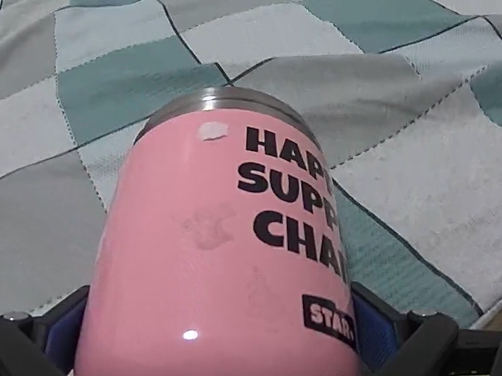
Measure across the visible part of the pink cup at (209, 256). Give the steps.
True span: about 6.9 cm
Endpoints: (97, 255), (345, 259)
Span in the image = sqrt((345 - 97)^2 + (259 - 255)^2) = 248 px
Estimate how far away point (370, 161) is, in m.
0.217
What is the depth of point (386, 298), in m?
0.163
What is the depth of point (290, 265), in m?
0.107
